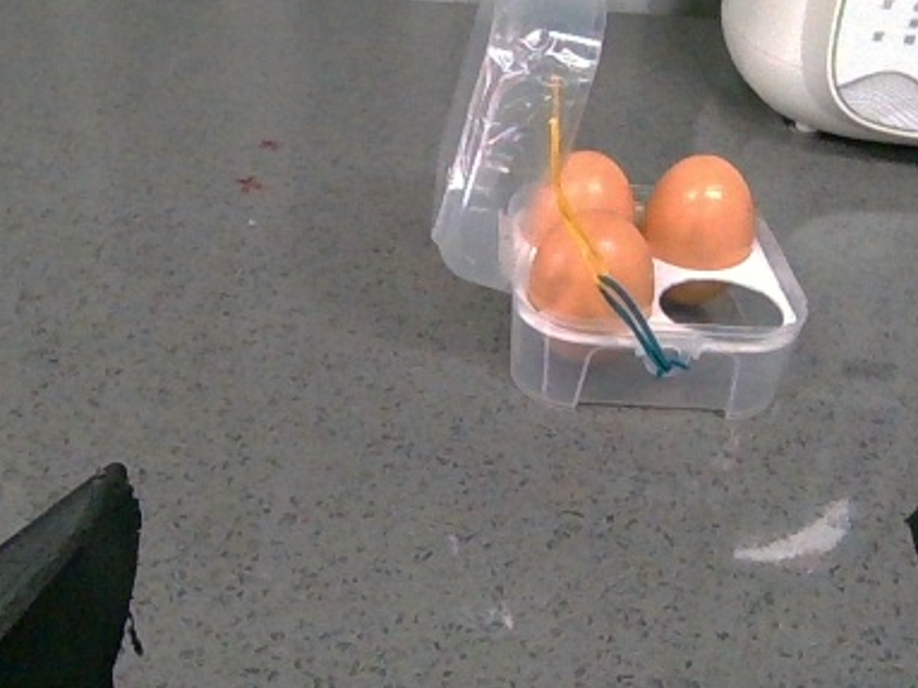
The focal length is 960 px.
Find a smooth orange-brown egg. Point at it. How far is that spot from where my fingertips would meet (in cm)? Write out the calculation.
Where the fingertips would meet: pixel (525, 501), depth ≈ 10.2 cm
Smooth orange-brown egg: pixel (701, 226), depth ≈ 34.8 cm
Ahead = object depth - fingertip depth = 34.8 - 10.2 = 24.6 cm
Right of the fingertips ≈ 8.5 cm
Down from the fingertips ≈ -4.8 cm
Straight-line distance = √(ahead² + right² + down²) = √(24.6² + 8.5² + (-4.8)²) = 26.5 cm
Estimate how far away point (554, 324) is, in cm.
31.8
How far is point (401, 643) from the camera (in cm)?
24.8
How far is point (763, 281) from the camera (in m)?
0.349
